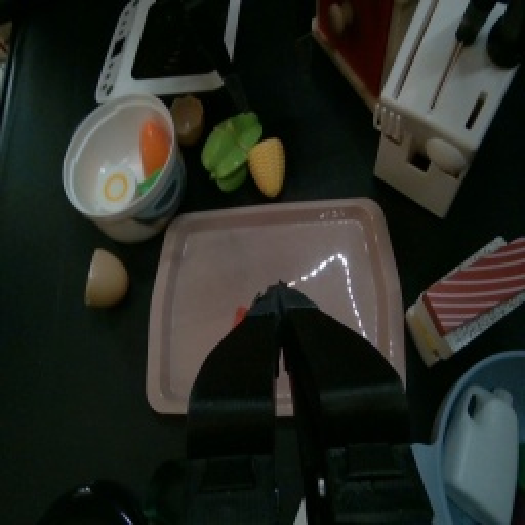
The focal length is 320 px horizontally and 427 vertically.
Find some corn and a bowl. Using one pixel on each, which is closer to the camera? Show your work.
Corn: pixel (267, 167), depth ≈ 31.2 cm
Bowl: pixel (128, 158), depth ≈ 35.4 cm
Compare the depths: 31.2 < 35.4
Answer: corn
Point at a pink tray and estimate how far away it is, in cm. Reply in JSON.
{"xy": [208, 277], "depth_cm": 30.6}
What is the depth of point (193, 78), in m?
0.365
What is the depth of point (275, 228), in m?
0.316
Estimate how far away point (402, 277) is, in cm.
28.0
